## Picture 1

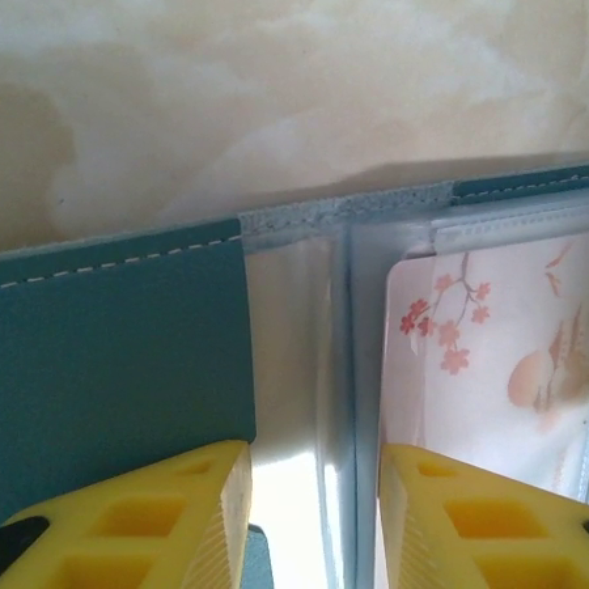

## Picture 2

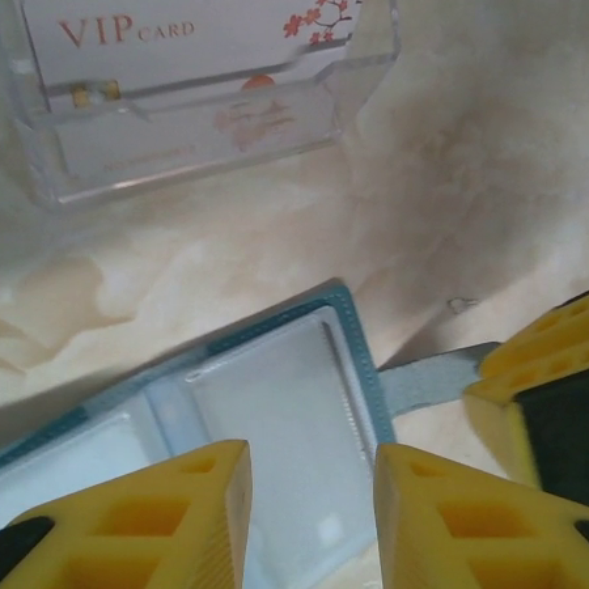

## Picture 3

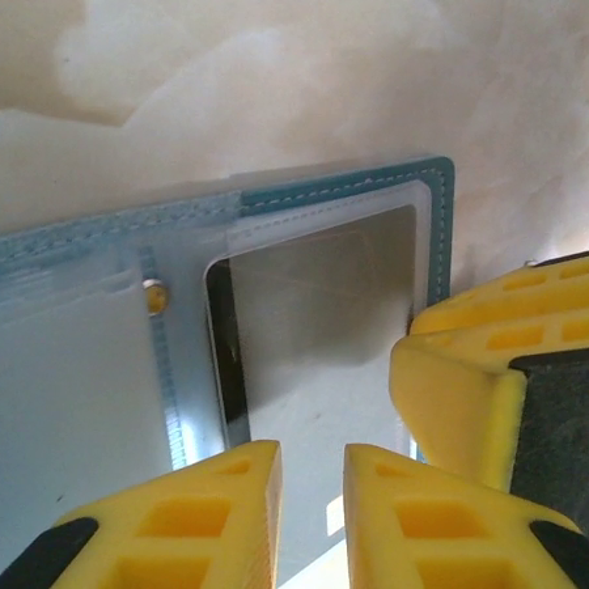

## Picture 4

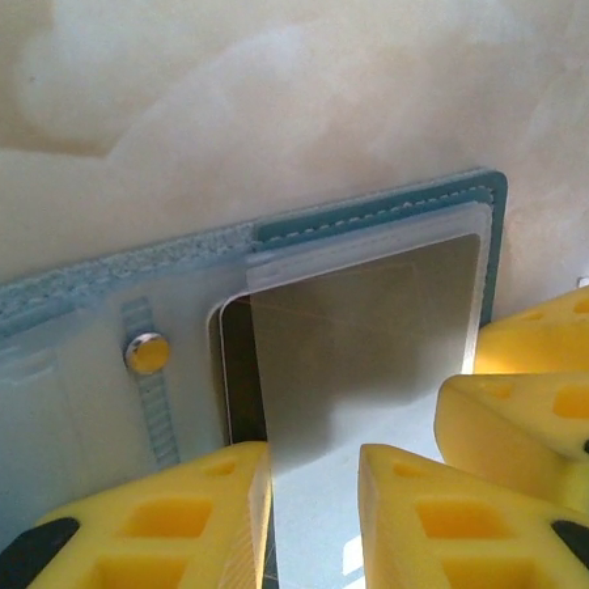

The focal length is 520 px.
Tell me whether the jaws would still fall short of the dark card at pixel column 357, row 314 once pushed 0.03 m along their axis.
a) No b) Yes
a

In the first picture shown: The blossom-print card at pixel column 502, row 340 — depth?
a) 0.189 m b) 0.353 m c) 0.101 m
c

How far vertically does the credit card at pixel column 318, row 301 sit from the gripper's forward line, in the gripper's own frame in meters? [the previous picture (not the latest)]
up: 0.016 m

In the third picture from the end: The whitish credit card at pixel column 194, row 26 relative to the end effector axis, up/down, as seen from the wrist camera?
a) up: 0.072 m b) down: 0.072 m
a

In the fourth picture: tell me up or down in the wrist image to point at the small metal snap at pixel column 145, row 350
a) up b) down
a

